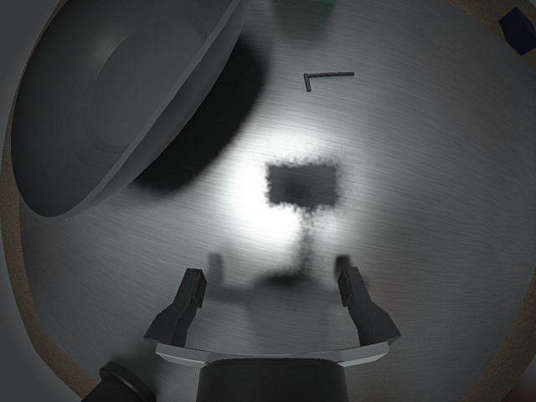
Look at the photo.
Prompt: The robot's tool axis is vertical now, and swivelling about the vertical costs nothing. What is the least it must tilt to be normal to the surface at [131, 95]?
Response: 0 degrees.

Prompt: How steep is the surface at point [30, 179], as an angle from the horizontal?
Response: 73 degrees.

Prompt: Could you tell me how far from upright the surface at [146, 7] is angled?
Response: 47 degrees.

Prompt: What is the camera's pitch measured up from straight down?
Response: 7 degrees.

